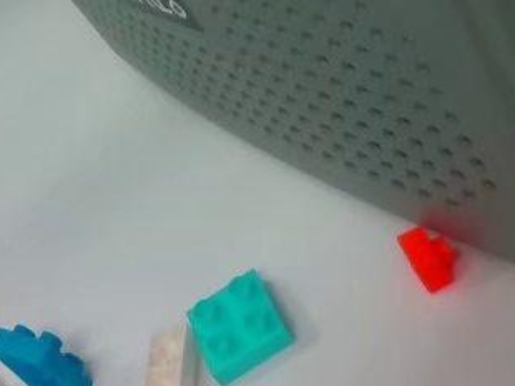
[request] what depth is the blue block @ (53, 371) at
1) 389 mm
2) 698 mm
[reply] 1)
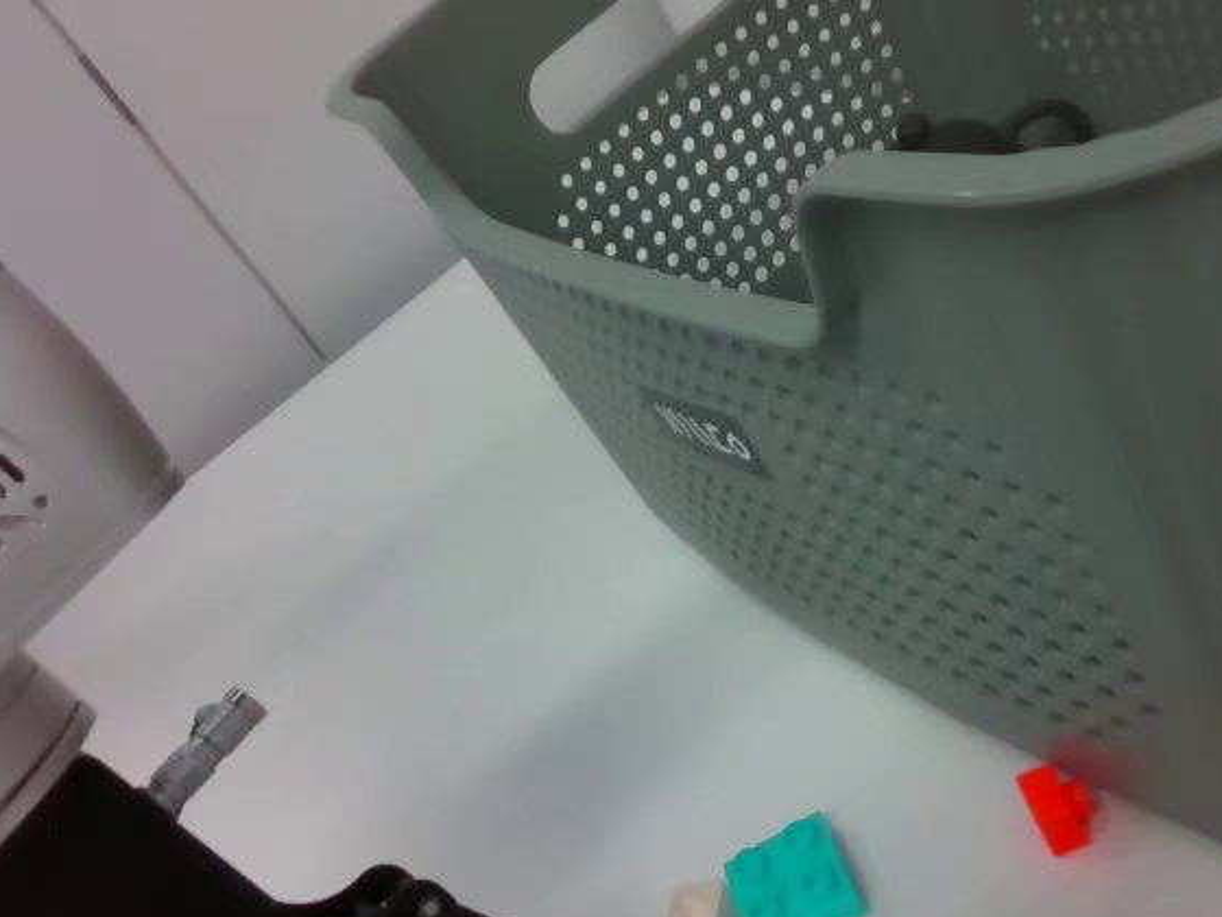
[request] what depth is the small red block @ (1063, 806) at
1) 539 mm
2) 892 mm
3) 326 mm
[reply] 3)
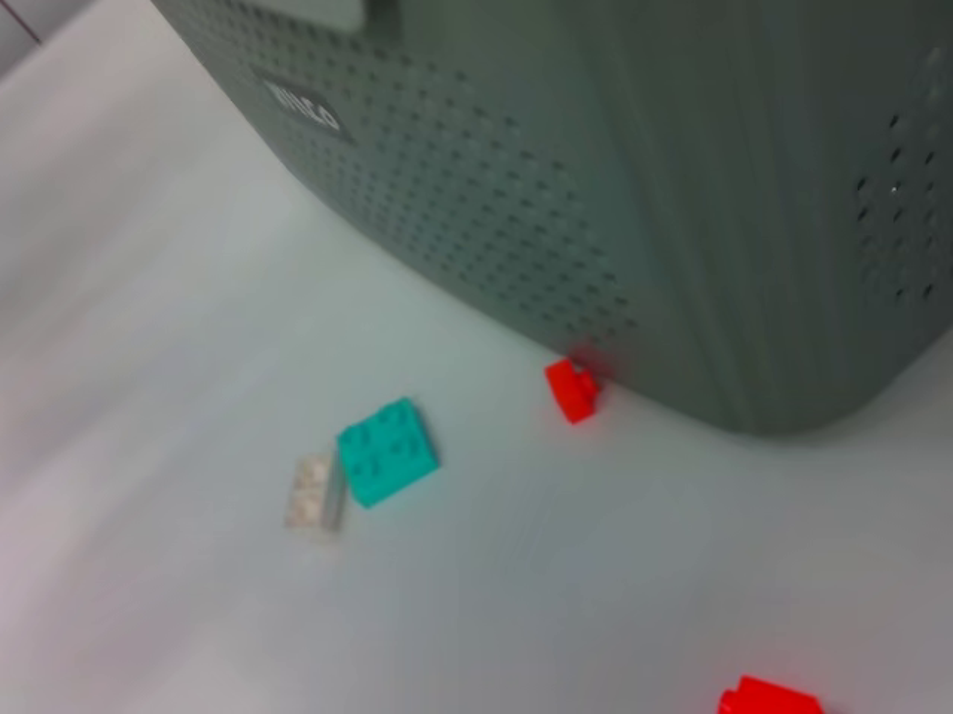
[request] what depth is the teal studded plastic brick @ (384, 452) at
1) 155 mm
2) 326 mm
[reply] 2)
